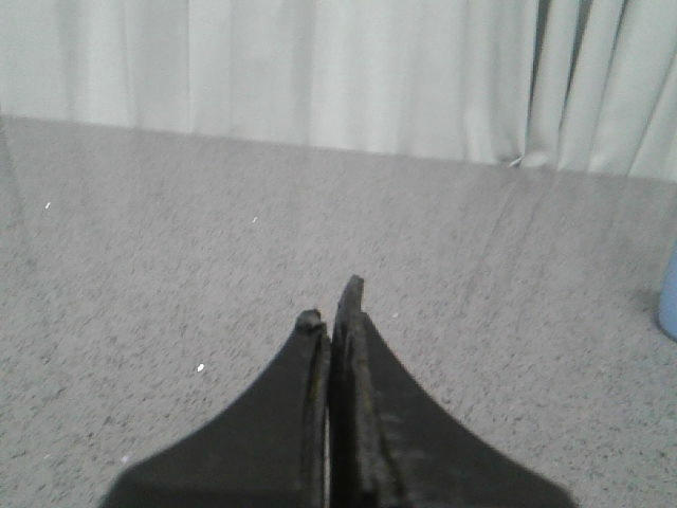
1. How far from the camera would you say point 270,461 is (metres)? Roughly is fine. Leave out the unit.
0.06
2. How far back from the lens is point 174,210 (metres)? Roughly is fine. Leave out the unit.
0.58
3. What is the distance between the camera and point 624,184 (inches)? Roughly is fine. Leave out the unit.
32
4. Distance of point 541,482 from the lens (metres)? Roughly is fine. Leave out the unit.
0.06
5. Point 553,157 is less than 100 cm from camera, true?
Yep
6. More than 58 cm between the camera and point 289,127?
Yep
